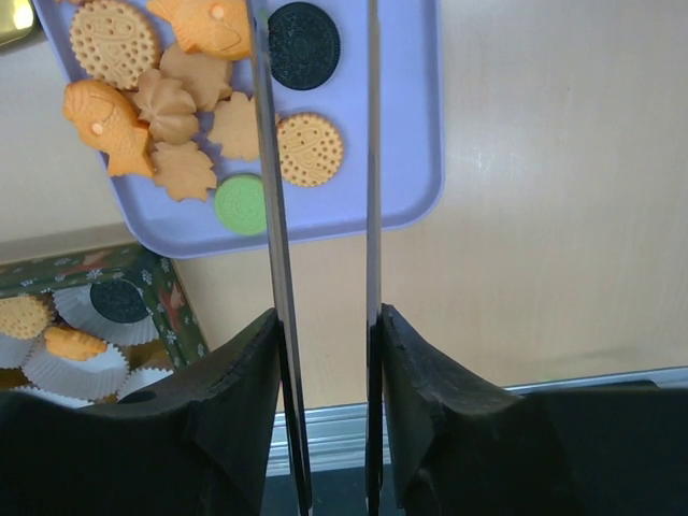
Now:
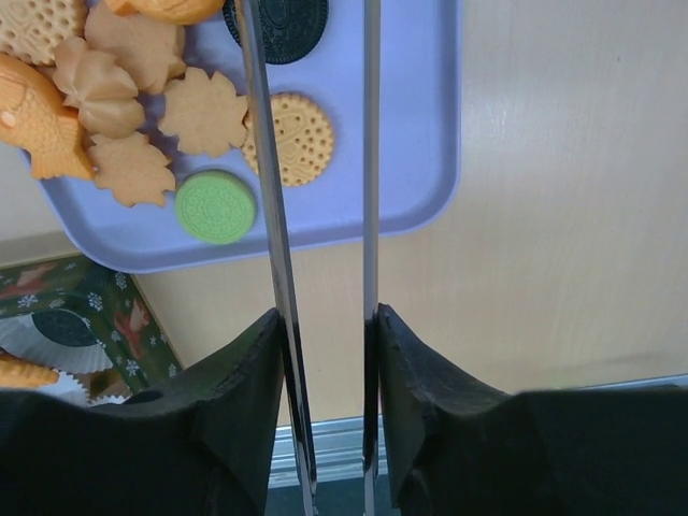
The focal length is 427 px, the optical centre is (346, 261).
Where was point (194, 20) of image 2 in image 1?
[241, 57]
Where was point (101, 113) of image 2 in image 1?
[167, 124]
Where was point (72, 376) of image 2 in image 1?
[117, 349]
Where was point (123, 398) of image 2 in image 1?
[158, 370]
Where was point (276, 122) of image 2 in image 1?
[298, 134]
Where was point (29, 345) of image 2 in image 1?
[85, 319]
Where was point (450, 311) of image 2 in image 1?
[442, 302]
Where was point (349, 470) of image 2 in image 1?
[353, 458]
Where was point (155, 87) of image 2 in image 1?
[208, 106]
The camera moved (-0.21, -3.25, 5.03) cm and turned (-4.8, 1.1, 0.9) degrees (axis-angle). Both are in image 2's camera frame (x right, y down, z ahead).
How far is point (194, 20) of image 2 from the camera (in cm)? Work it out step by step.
Match in image 1: (241, 57)
Lens distortion: small
Without the rotation = (241, 57) rotated by (4.8, -1.1, -0.9) degrees = (224, 12)
Disparity in x = 224 - 194 = 30 px
Pixels from centre = 224 - 346 = -122 px
Depth = (focal length × move right - pixels from centre × move ahead) / disparity = (427 × (-0.21) - (-122) × 5.03) / 30 = (-89.67 - (-613.66)) / 30 = 523.99 / 30 = 17.5 cm
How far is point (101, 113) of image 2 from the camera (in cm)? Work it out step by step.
Match in image 1: (167, 124)
Lens distortion: small
Without the rotation = (167, 124) rotated by (4.8, -1.1, -0.9) degrees = (149, 85)
Disparity in x = 149 - 101 = 48 px
Pixels from centre = 149 - 346 = -197 px
Depth = (focal length × move right - pixels from centre × move ahead) / disparity = (427 × (-0.21) - (-197) × 5.03) / 48 = (-89.67 - (-990.91)) / 48 = 901.24 / 48 = 18.8 cm
